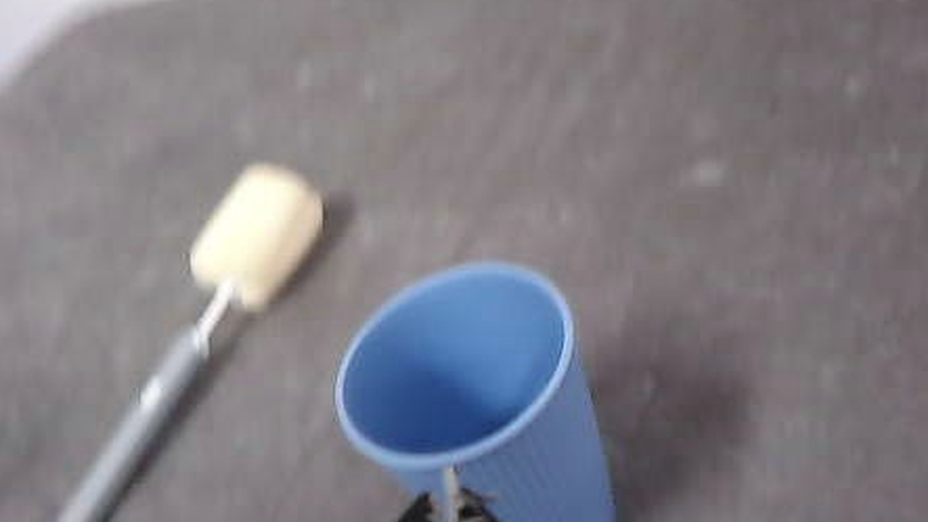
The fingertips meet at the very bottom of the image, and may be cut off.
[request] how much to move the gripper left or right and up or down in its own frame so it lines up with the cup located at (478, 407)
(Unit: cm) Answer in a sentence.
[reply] The alignment correction needed for the cup located at (478, 407) in the gripper frame is 1.3 centimeters to the right and 9.0 centimeters down.
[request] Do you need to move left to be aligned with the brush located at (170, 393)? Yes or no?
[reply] yes
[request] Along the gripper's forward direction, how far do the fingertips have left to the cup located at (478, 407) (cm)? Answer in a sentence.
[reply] Depth-wise, along the approach, the cup located at (478, 407) lies in front of the fingers by 22.4 centimeters.
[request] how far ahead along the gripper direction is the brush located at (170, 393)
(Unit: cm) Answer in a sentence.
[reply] Along the tool axis, the brush located at (170, 393) sits beyond the tool tip by 34.9 centimeters.
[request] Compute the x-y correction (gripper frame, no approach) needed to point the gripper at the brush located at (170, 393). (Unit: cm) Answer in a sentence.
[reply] The sideways and vertical offset from the gripper's axis to the brush located at (170, 393) is 14.9 centimeters to the left and 14.2 centimeters down.
